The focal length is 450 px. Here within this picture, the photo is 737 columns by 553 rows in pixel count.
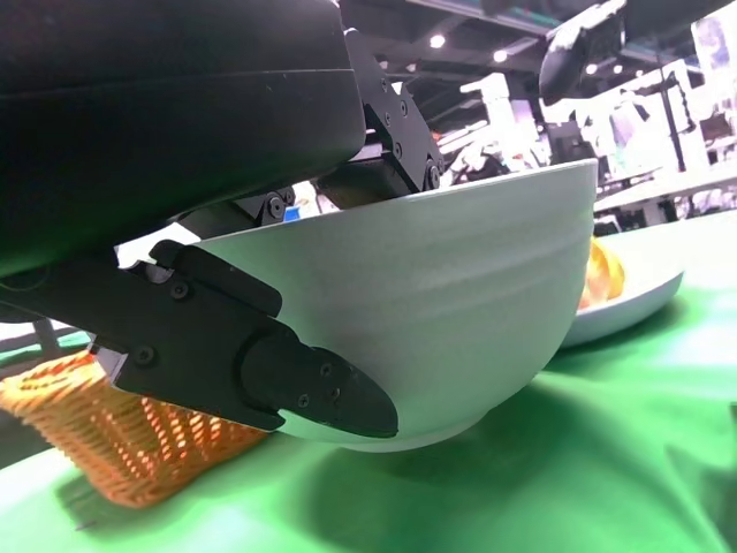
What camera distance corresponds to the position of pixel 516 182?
0.133 metres

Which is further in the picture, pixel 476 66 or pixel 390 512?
pixel 476 66

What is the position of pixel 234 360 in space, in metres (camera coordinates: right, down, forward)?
(-0.032, 0.018, 0.101)

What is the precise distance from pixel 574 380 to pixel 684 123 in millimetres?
3822

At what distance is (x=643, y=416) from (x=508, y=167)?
8.997 ft

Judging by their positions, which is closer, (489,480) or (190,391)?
(190,391)

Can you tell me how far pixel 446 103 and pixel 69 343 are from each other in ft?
16.791

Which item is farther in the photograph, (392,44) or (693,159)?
(392,44)

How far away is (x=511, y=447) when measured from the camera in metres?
0.195

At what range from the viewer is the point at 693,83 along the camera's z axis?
3.158 m

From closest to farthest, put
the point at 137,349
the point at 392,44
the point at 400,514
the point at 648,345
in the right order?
the point at 137,349 < the point at 400,514 < the point at 648,345 < the point at 392,44

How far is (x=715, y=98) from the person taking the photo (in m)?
3.121

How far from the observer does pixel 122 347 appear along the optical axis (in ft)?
0.285

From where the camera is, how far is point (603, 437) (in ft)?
0.589

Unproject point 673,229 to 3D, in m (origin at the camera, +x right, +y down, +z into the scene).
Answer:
(0.364, -0.059, 0.549)

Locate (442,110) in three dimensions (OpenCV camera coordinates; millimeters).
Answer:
(766, -1943, 5221)

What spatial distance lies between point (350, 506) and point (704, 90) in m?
4.015

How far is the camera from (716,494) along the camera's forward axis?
0.137 metres

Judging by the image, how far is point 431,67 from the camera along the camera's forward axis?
5.093 m

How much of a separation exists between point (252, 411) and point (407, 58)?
528.7 centimetres

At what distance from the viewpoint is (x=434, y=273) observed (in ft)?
0.429

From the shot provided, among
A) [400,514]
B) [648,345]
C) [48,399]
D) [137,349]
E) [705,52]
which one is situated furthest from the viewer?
[705,52]

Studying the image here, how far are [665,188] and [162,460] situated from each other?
1.819 meters
